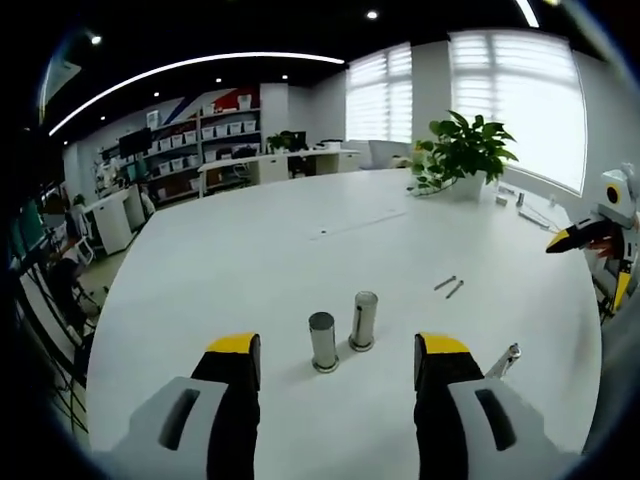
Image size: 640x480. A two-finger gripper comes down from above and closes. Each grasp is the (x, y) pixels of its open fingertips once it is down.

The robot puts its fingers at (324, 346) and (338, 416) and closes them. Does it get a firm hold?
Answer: No

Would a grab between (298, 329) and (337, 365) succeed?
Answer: Yes

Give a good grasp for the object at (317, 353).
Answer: [[294, 348], [347, 331]]

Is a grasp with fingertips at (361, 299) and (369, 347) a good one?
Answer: Yes

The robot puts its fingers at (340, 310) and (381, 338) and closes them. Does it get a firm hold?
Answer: Yes

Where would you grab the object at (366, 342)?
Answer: [[337, 319], [388, 319]]

